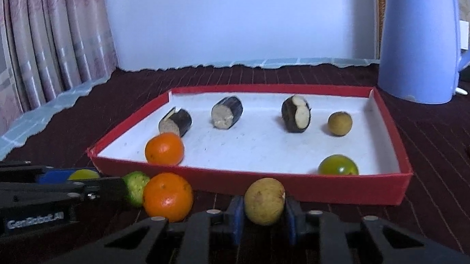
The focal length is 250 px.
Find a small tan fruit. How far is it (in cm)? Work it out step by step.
Position in the image: (264, 201)
Opposite edges: (264, 177), (264, 225)
Size in pixels = 225 - 177 = 48 px
Physical size ≈ 2.6 cm
Depth = focal length * physical size / size in pixels = 250 * 2.6 / 48 = 13.5 cm
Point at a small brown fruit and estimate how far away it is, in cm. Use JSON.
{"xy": [339, 123], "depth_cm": 27.0}
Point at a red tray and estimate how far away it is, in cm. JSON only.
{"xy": [307, 188], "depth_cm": 18.5}
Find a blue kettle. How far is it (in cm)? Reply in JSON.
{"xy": [421, 35], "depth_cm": 31.7}
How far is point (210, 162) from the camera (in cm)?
26.2
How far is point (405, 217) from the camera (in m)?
0.170
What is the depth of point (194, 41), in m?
0.958
